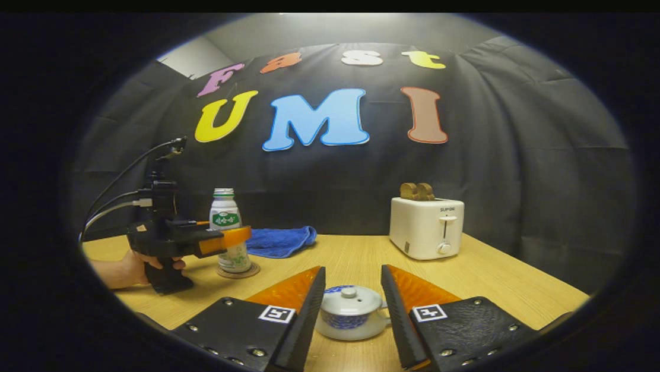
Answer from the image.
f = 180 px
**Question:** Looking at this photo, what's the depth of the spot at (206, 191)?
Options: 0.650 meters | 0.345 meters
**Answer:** 0.650 meters

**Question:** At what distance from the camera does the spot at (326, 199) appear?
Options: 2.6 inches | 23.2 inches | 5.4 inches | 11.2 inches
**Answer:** 23.2 inches

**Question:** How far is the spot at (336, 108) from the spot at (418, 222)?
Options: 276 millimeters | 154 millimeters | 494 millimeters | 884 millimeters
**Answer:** 494 millimeters

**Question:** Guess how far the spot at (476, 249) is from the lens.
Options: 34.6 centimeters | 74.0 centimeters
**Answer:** 34.6 centimeters

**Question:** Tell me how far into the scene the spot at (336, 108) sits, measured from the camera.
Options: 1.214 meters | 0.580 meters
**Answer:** 0.580 meters

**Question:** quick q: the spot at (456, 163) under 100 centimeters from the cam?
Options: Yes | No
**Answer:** Yes

